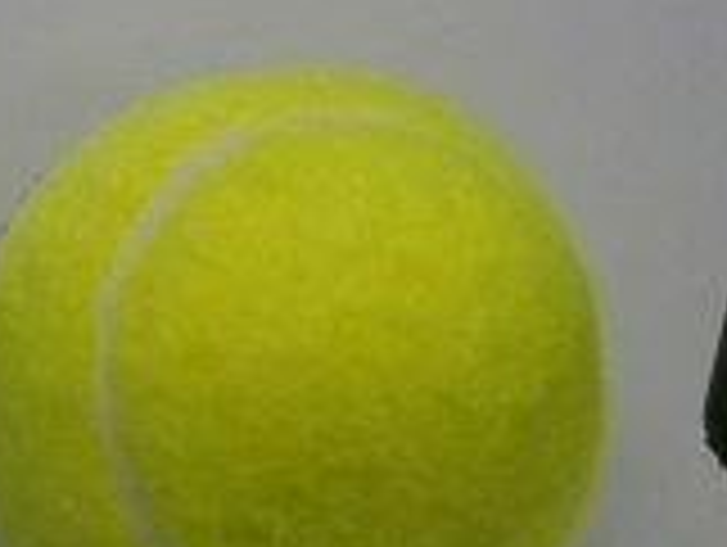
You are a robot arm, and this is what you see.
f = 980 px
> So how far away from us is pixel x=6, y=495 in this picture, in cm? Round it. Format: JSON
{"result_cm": 8}
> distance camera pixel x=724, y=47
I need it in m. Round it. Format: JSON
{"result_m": 0.20}
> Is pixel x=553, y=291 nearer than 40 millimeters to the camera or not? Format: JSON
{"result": false}
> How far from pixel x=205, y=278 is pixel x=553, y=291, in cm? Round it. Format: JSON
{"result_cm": 3}
